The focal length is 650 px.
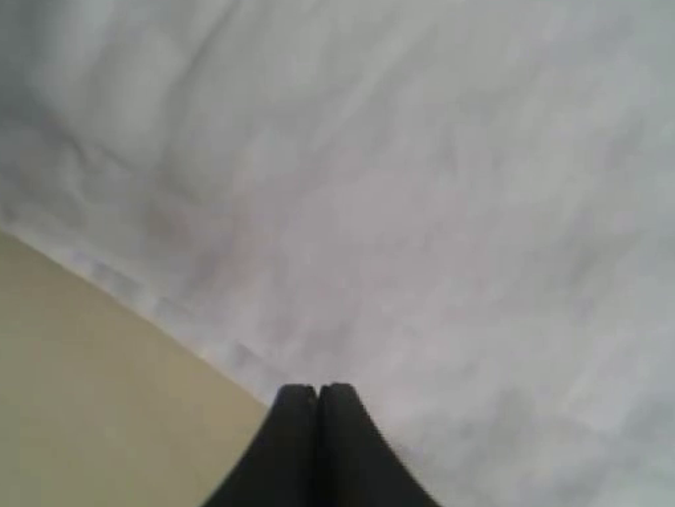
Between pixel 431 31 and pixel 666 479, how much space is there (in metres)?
0.11

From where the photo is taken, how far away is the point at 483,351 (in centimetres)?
15.6

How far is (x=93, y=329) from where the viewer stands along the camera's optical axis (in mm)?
188

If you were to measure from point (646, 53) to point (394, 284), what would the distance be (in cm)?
7.4

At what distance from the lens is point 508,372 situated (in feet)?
0.51

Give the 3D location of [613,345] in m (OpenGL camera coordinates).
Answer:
(0.061, -0.020, -0.147)

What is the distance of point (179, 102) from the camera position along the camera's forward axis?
0.17 m

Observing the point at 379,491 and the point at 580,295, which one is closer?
the point at 379,491

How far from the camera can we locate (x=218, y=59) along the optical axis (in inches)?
6.37

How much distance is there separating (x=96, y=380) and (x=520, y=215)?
0.412ft

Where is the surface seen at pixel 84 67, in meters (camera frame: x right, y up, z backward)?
(-0.067, 0.050, -0.173)

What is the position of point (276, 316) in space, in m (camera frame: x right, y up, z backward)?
(-0.016, -0.016, -0.169)

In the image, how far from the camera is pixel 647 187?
0.14 m

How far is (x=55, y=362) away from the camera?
191 millimetres

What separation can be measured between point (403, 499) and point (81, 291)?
0.13 m

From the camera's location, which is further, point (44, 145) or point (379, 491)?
point (44, 145)

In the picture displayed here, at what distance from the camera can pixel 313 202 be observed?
16.3 cm

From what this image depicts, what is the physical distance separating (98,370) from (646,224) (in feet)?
0.48

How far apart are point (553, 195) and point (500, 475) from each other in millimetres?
66

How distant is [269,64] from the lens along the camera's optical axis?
0.520 feet

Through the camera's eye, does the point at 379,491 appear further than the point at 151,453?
No
